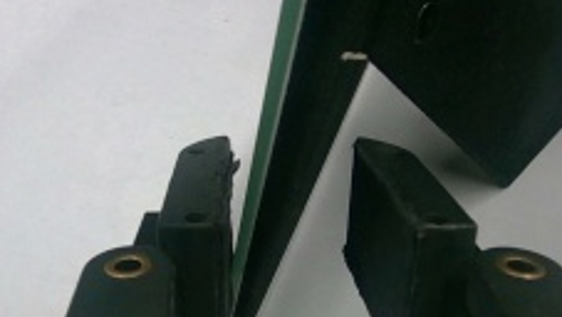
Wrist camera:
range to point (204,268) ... 8.1 cm
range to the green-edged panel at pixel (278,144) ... 11.8 cm
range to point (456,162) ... 20.4 cm
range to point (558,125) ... 20.5 cm
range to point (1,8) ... 29.4 cm
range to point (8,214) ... 19.6 cm
